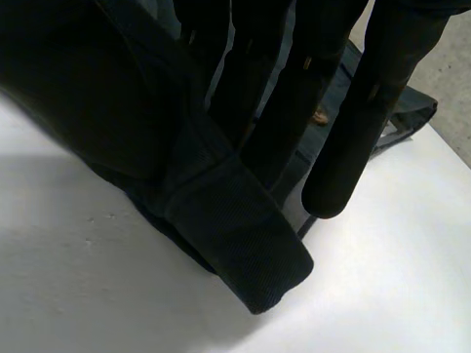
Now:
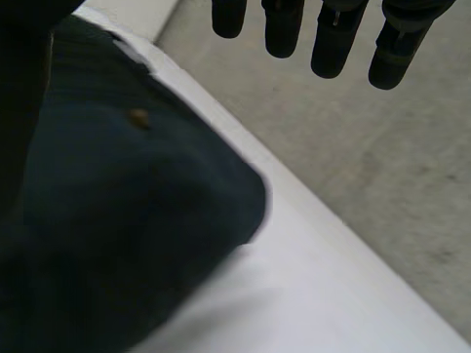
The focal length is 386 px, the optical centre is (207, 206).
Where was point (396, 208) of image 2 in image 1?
[456, 57]
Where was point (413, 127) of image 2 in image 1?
out of view
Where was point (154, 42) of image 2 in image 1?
out of view
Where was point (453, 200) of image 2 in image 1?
out of view
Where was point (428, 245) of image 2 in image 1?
out of view
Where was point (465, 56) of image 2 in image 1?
out of view
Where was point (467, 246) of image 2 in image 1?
out of view
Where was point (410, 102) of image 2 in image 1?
out of view
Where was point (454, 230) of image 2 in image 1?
out of view
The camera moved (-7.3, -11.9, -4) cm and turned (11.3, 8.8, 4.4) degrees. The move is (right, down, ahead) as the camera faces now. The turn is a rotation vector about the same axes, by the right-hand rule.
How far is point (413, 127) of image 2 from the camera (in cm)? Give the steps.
Same point in image 1: out of view, so can't triangulate
Depth: about 62.1 cm
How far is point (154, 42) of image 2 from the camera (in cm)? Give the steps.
Same point in image 1: out of view, so can't triangulate
Depth: about 94.9 cm
